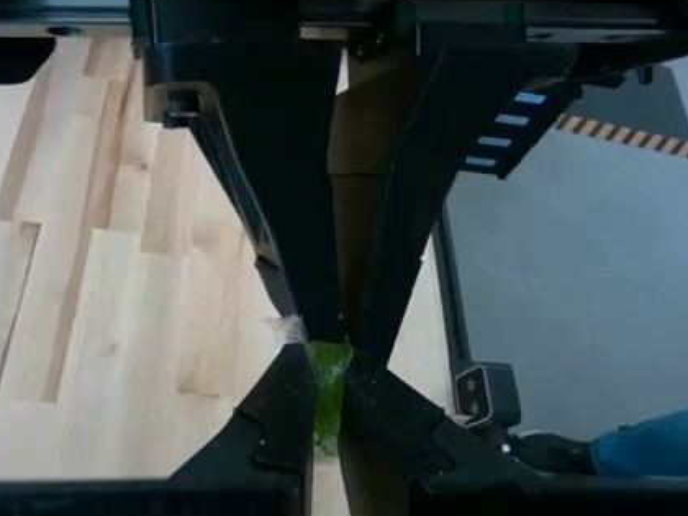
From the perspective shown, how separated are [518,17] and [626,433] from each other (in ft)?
4.343

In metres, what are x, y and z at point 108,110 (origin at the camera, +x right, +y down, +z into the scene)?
(-0.235, -0.148, 0.510)

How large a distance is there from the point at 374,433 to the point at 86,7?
3.30 inches

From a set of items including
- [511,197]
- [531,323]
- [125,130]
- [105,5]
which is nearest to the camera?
[105,5]

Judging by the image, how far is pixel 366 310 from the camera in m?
0.111

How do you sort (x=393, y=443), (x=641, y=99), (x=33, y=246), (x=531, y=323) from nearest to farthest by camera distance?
(x=393, y=443) < (x=33, y=246) < (x=531, y=323) < (x=641, y=99)

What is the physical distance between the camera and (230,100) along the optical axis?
3.33 inches

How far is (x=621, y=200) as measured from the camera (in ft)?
7.023

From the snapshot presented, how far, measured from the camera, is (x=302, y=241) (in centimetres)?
10.0

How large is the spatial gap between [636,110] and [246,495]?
2864 mm

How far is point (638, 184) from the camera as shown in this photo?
87.40 inches

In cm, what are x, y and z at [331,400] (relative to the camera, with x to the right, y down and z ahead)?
(-0.2, 2.5, 9.1)

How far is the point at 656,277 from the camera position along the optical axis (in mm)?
1990

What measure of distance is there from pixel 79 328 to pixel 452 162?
37.9 cm

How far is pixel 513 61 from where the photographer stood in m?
0.095

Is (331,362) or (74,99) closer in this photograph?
(331,362)

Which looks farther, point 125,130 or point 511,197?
point 511,197

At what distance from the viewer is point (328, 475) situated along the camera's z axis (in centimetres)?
39.7

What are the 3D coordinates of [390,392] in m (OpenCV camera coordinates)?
(0.007, 0.021, 0.084)

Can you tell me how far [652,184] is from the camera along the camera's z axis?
7.369 ft

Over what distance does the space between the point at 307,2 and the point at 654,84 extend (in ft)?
9.956

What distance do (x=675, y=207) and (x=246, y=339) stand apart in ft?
7.367
